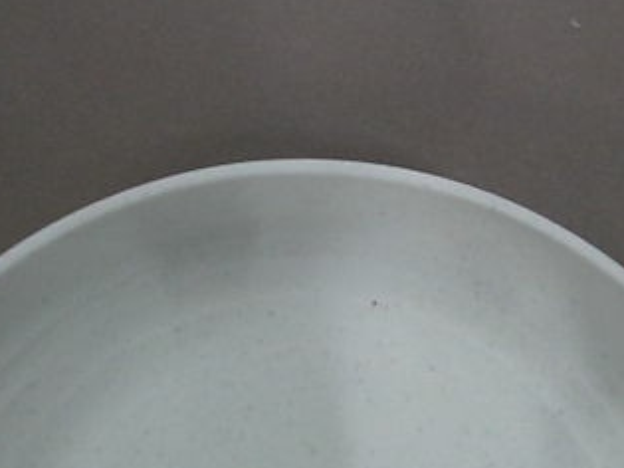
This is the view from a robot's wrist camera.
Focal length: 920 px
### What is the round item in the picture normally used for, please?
Holding or serving food.

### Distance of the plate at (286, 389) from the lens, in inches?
7.8 inches.

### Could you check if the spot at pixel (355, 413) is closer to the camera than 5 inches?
No.

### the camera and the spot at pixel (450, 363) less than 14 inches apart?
Yes.

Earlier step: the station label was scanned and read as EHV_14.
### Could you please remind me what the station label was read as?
EHV_14.

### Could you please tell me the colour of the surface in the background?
Dark grey-brown.

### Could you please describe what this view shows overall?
A pale, round dish with a smooth curved rim fills the lower part of the view, and only part of it is in frame. It rests against a plain, dark grey-brown surface. The dish looks empty apart from a few tiny specks.

